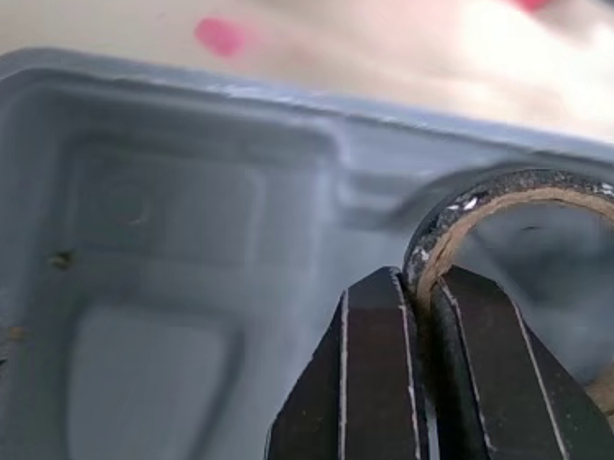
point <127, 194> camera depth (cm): 11.1
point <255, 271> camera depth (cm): 11.0
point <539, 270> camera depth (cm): 10.7
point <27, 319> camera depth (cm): 11.1
